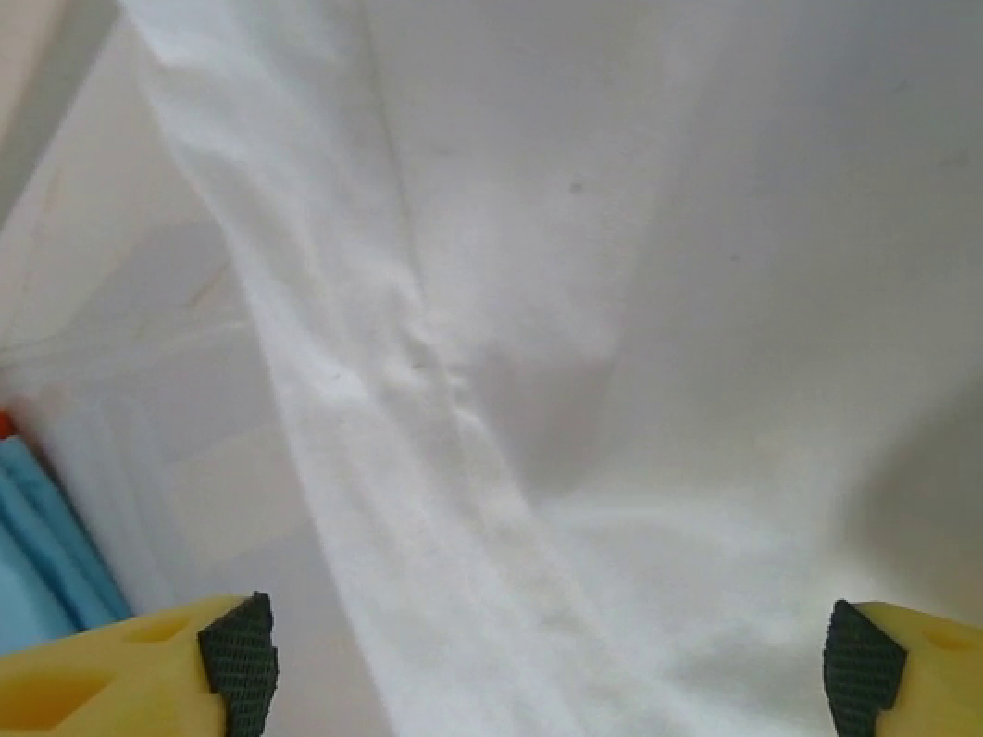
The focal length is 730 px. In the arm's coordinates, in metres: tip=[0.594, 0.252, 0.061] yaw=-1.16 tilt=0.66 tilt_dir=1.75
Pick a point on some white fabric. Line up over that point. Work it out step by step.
White fabric: at (685, 271)
Going straight down, the gripper lands at: (681, 520)
Gap right in the image ≈ -0.002 m
Gap up in the image ≈ 0.041 m
Image right, in the arm's axes = (cos(yaw), sin(yaw)) = (cos(-1.16), sin(-1.16)) = (0.399, -0.917)
Image up, in the arm's axes = (-sin(yaw), cos(yaw)) = (0.917, 0.399)
Move = gap right * image right + gap up * image up = -0.002 * (0.399, -0.917) + 0.041 * (0.917, 0.399) = (0.037, 0.018) m
Goal = tip + move = (0.594, 0.252) + (0.037, 0.018) = (0.631, 0.270) m
Length of the move = sqrt(0.037^2 + 0.018^2) = 0.041 m
Lined up to begin with (within 0.02 m)? 0.041 >= 0.02, so no
